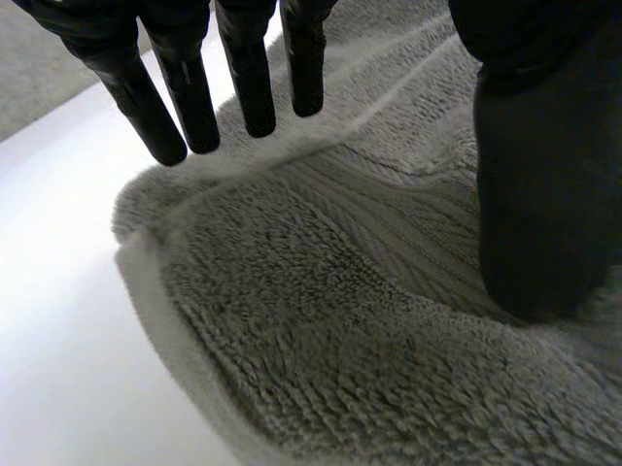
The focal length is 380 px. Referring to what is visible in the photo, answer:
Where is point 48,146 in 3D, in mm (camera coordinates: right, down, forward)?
(-285, -97, 408)

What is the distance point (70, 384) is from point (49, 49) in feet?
1.70

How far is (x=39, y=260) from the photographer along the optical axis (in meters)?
0.24

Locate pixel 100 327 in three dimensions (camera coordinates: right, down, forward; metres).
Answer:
(-0.102, 0.044, 0.184)

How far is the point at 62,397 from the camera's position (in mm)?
166

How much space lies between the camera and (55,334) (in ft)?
0.62

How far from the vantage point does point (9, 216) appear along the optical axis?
12.11 inches

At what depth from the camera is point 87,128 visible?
395 millimetres

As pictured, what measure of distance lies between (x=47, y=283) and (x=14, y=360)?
0.05 metres

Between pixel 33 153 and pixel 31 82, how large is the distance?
0.17 meters

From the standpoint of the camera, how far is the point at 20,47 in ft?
1.59

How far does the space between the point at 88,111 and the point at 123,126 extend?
13.4cm

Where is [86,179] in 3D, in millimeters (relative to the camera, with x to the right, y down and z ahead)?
(-178, -45, 300)

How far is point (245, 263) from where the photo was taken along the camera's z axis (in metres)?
0.17

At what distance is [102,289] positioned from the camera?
19.9 centimetres

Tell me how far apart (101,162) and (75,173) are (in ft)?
0.09

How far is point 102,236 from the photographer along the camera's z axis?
230 mm
